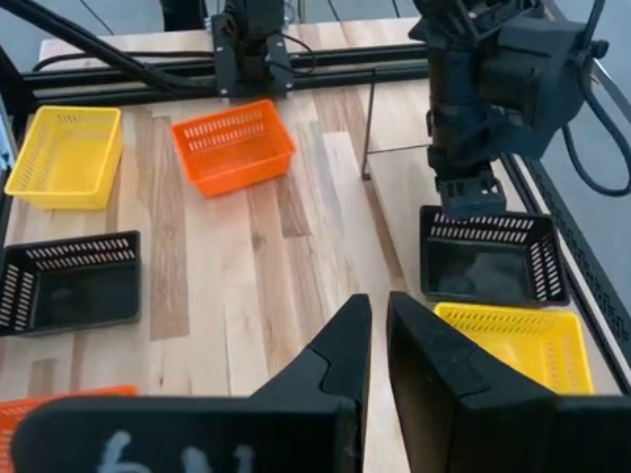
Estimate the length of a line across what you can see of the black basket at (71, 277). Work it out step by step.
Actual span ≈ 10.9 cm
Edge pixels: (58, 241), (69, 328)
Span in pixels = √((69 - 58)² + (328 - 241)²) = 88 px
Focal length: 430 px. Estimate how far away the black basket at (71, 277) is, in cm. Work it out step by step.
Depth = focal length · actual span / span in pixels = 430 · 10.9 / 88 = 53.3 cm
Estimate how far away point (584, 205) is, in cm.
175.7
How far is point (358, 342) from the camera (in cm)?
7.7
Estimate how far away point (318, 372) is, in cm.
6.5
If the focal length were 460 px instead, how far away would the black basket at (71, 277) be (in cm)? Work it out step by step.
Depth = focal length · actual span / span in pixels = 460 · 10.9 / 88 = 57.0 cm
